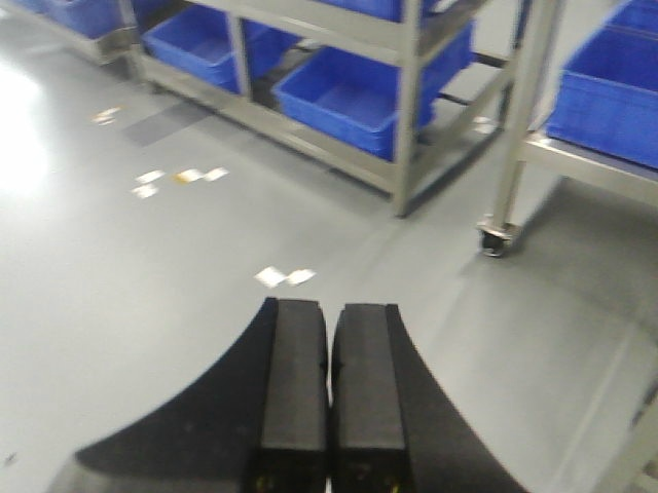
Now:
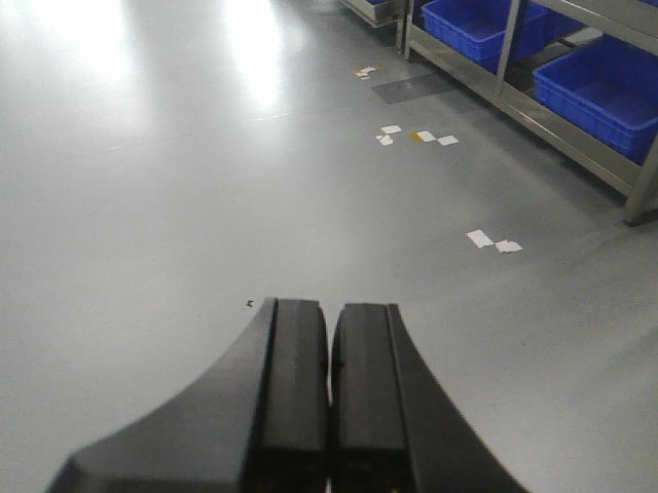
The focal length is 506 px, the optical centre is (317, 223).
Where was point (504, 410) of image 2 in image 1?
[503, 410]
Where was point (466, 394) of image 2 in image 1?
[465, 395]
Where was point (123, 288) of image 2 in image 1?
[122, 289]
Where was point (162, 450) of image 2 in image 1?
on the gripper
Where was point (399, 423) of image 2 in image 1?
on the gripper
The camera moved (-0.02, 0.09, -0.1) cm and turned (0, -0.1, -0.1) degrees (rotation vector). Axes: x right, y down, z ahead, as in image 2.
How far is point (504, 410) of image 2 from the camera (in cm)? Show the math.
Same point in image 1: (503, 410)
Lens distortion: small
Corrected for the turn = (503, 410) rotated by (0, 0.1, 0.1) degrees = (504, 410)
Parallax in x = 504 − 504 = 0 px, too small to triangulate
Estimated depth ≈ 110.8 cm
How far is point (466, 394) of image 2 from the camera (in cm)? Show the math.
Same point in image 1: (465, 395)
Lens distortion: small
Corrected for the turn = (465, 395) rotated by (0, 0.1, 0.1) degrees = (466, 395)
Parallax in y = 395 − 394 = 1 px, too small to triangulate
Estimated depth ≈ 110.6 cm
